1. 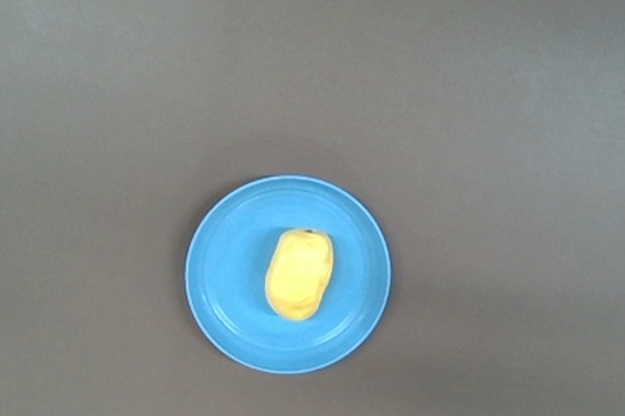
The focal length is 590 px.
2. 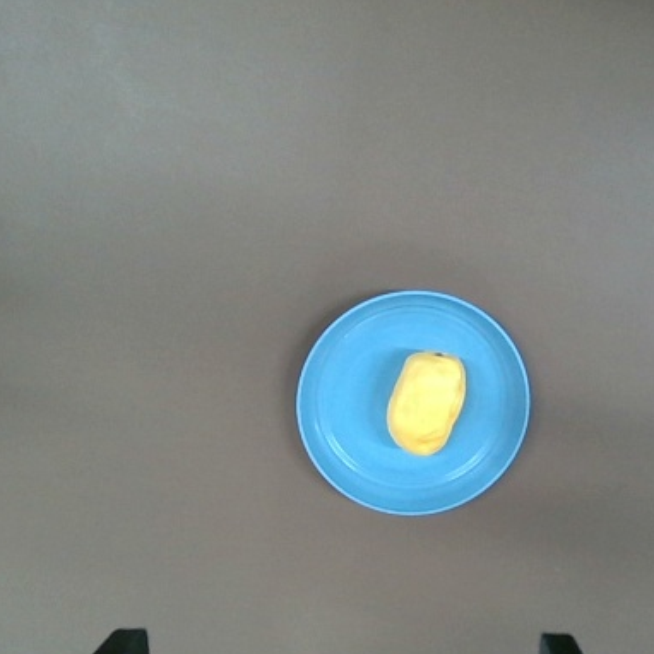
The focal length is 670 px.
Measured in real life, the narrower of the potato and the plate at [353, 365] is the potato.
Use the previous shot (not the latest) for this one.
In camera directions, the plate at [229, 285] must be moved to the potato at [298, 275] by 67 millimetres right, 10 millimetres up and 40 millimetres back.
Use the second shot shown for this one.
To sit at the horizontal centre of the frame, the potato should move left.
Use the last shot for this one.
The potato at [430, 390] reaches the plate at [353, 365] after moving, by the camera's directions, 64 millimetres left, 23 millimetres up and 31 millimetres forward.
